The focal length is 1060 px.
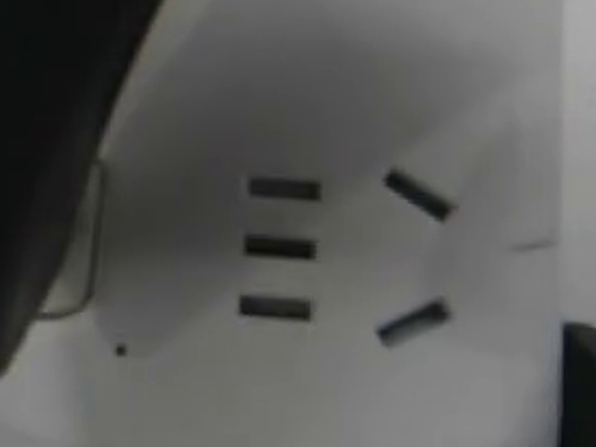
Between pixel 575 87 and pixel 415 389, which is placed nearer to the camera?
pixel 415 389

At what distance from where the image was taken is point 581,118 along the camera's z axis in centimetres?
14.8

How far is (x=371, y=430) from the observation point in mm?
106

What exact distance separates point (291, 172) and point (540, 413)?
34mm

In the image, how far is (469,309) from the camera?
0.357ft

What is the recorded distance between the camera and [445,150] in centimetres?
11.2

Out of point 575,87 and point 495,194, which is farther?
point 575,87

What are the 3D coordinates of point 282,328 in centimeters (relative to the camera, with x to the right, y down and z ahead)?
(-0.2, 1.0, 10.7)

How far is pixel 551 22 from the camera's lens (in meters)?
0.118

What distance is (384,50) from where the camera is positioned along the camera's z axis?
4.53 inches

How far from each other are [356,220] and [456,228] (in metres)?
0.010

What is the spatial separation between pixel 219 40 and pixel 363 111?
1.7 centimetres

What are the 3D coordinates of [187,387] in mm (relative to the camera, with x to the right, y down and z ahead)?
(-11, 16, 105)

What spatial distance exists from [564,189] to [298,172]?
0.051m

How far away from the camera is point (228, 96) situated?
0.112 meters

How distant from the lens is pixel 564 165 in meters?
0.147

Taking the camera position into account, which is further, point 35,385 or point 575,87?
point 575,87
